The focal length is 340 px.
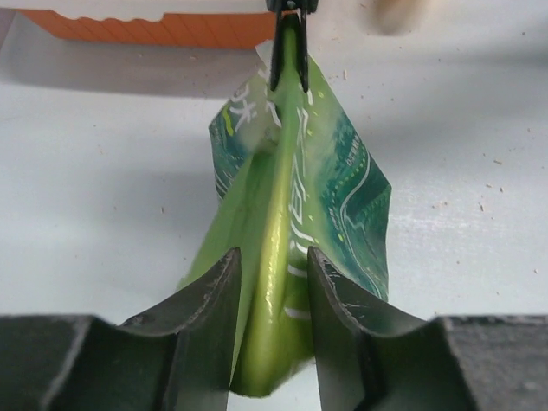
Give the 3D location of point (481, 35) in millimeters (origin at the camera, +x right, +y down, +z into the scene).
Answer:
(227, -186, 364)

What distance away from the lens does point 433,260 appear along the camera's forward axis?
312 mm

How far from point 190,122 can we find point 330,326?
0.358 m

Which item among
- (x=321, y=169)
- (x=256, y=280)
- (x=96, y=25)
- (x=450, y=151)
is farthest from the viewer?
(x=96, y=25)

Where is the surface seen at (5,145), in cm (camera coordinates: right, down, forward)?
(-33.4, -7.4, 42.1)

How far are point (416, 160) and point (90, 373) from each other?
35.2cm

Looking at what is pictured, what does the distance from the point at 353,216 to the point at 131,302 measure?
25.2cm

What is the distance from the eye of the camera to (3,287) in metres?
0.373

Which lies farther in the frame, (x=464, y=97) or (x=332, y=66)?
(x=332, y=66)

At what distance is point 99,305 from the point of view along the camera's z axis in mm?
355

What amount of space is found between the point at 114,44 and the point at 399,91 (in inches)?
14.34

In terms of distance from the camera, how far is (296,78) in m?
0.180

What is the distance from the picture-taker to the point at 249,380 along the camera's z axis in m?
0.109

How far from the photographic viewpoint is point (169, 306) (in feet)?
0.281

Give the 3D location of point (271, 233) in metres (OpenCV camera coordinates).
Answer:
(-0.001, 0.011, 0.129)

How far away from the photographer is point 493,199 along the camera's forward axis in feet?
1.042

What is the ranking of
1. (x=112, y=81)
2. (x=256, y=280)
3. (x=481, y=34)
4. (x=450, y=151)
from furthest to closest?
(x=112, y=81) > (x=481, y=34) > (x=450, y=151) > (x=256, y=280)

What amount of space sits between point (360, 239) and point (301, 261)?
0.113 meters

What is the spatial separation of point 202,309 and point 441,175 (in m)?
0.313

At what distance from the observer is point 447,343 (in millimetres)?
33

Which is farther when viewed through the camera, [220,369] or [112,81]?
[112,81]

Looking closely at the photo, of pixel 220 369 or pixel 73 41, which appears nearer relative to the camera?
pixel 220 369

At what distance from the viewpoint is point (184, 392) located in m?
0.061
